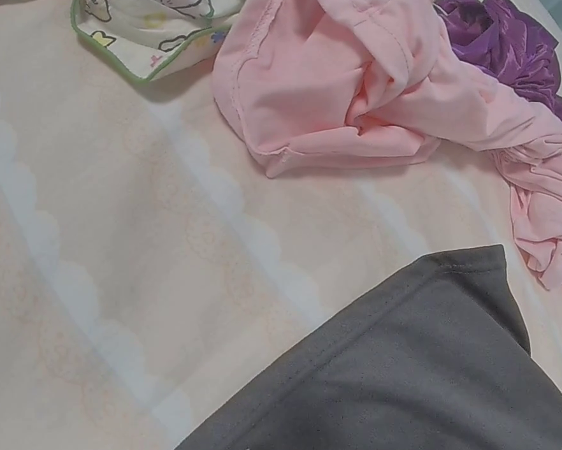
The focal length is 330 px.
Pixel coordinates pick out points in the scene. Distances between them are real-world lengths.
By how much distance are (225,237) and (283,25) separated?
115 mm

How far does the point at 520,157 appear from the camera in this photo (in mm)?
227

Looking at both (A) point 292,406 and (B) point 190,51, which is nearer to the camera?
(A) point 292,406

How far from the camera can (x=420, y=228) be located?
0.19 metres

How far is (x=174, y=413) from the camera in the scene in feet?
0.41

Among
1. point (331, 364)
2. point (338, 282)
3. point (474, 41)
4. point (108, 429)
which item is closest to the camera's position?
point (108, 429)

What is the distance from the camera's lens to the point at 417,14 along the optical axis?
149mm

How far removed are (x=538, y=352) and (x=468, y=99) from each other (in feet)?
0.64

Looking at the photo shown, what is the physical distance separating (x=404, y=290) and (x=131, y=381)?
0.13 metres

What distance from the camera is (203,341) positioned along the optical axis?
0.14m

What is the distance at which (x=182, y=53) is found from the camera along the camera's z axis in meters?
0.17

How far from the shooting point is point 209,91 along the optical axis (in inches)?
7.20

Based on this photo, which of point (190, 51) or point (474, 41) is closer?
point (190, 51)

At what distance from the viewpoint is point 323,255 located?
168 millimetres

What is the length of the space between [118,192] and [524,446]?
26.7cm

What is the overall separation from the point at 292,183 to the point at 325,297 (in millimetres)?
62

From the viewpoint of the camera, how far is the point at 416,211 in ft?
0.65

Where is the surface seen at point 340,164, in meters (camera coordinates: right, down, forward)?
(0.032, -0.034, 0.188)

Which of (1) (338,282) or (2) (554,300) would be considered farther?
(2) (554,300)

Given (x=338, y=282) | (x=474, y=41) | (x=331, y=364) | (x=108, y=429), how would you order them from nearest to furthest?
(x=108, y=429)
(x=331, y=364)
(x=338, y=282)
(x=474, y=41)

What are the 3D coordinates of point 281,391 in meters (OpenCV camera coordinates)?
(-0.003, 0.070, 0.133)

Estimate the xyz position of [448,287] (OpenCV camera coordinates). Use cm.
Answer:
(9.0, 3.2, 16.3)

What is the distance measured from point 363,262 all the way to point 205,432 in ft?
0.37
